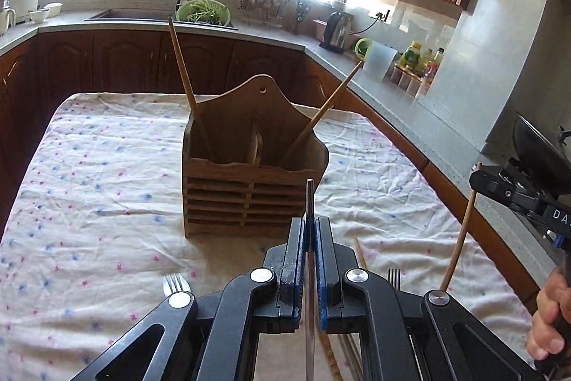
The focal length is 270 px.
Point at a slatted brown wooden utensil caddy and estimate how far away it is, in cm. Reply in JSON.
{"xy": [237, 192], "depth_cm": 26.8}
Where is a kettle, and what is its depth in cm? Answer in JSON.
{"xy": [337, 31], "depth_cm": 134.1}
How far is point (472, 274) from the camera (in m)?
0.37
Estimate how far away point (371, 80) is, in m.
1.06
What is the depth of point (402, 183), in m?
0.54
